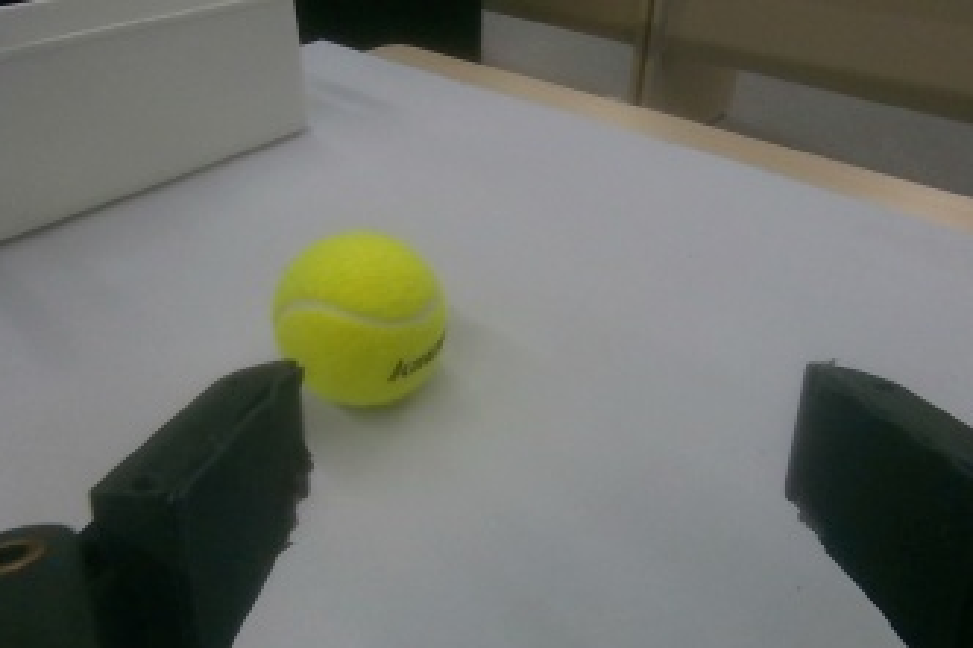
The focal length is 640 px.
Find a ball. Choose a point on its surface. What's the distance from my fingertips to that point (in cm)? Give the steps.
Where the fingertips would meet: pixel (542, 388), depth: about 11.2 cm
Ball: pixel (361, 318), depth: about 22.0 cm
Forward = object depth - fingertip depth = 22.0 - 11.2 = 10.8 cm
Right of the fingertips: about -5.4 cm
Down from the fingertips: about -1.8 cm
Total distance = sqrt(forward^2 + right^2 + down^2) = sqrt(10.8^2 + (-5.4)^2 + (-1.8)^2) = 12.2 cm
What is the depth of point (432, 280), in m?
0.241
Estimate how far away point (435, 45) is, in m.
1.508
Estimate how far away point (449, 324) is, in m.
0.304
